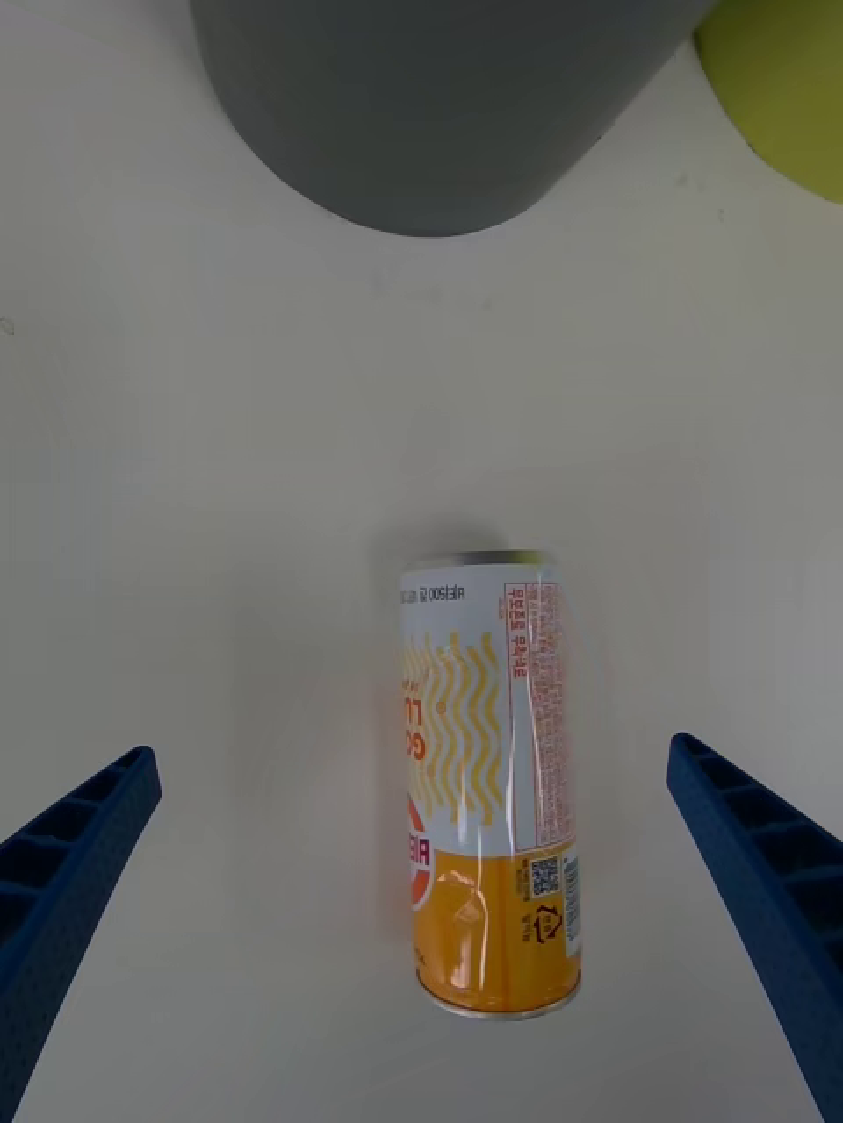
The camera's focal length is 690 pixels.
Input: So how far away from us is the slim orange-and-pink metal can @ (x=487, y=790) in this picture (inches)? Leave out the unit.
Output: 7.7
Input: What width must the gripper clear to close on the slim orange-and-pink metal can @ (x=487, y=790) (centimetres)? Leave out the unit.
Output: 4.9
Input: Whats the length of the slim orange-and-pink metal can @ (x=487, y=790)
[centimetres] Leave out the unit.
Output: 13.2
